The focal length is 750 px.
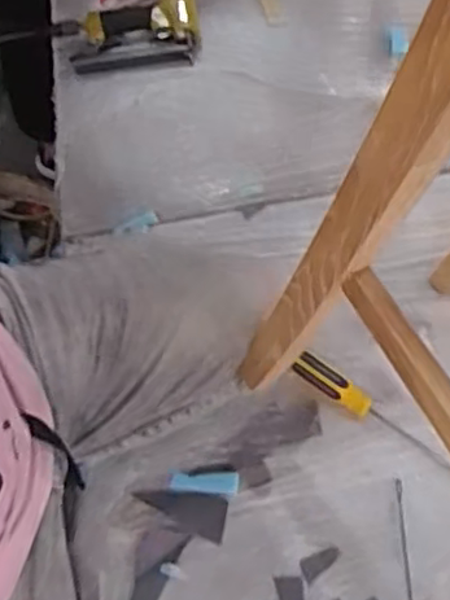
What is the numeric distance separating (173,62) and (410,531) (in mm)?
704

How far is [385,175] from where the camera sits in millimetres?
491

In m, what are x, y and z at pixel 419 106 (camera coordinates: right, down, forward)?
(0.119, -0.119, 0.442)

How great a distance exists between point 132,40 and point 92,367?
23.56 inches

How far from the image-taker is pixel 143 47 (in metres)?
1.094

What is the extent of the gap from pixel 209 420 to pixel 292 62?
1.742ft

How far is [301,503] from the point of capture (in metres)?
0.830

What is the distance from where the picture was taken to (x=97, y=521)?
82.8 centimetres

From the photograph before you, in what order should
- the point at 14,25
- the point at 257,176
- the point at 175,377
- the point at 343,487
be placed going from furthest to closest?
the point at 14,25 → the point at 257,176 → the point at 343,487 → the point at 175,377

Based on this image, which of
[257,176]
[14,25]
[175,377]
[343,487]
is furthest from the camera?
[14,25]

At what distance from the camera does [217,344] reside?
746 mm

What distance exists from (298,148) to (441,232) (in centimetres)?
22.6

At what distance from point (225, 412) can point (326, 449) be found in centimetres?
11.9

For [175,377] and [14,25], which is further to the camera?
[14,25]

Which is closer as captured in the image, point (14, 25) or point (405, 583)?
point (405, 583)

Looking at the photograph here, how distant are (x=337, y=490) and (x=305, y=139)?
1.510 feet

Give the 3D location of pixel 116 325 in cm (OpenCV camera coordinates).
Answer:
(-9.7, 2.0, 70.3)

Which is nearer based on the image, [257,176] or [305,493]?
[305,493]

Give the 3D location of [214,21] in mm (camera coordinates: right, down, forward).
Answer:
(-18, -431, 1114)

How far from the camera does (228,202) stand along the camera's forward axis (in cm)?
99.4

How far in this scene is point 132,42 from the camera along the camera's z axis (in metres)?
1.098

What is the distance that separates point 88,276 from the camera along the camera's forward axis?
2.340ft

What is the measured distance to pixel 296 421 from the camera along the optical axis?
857 millimetres
